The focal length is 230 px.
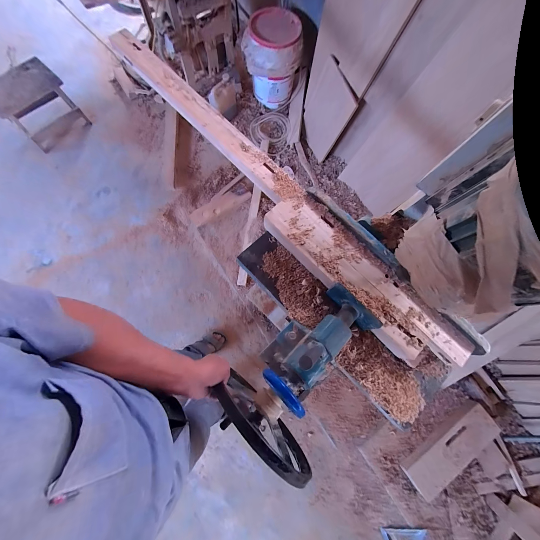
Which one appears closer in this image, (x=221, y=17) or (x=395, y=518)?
(x=395, y=518)

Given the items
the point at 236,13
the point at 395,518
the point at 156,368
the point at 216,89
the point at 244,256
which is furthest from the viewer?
the point at 236,13

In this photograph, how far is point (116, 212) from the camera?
4.705 ft

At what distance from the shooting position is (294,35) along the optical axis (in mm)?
1310

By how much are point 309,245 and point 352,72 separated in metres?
1.255

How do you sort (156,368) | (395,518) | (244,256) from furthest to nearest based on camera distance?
(395,518)
(244,256)
(156,368)

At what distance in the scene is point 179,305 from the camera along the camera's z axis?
4.476 ft

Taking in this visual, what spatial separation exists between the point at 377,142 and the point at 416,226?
120.9 centimetres

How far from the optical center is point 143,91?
1.715 m

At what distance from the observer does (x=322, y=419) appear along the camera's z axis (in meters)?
1.242

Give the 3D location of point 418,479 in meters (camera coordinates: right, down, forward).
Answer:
(0.714, 1.008, 1.102)

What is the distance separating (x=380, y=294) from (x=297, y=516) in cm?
137.3

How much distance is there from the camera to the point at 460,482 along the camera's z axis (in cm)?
114.2

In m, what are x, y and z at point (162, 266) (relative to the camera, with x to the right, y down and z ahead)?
(-0.660, -0.021, 1.413)

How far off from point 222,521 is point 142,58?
1.887 metres

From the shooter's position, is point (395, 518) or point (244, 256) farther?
point (395, 518)

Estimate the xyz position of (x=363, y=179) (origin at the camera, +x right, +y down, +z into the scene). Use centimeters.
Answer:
(57.1, -54.8, 139.5)

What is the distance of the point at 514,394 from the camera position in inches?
46.77

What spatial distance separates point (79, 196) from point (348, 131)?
1731 mm

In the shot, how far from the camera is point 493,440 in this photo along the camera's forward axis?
1.147m

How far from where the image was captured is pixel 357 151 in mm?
1362

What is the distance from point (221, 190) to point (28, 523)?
158.3 cm
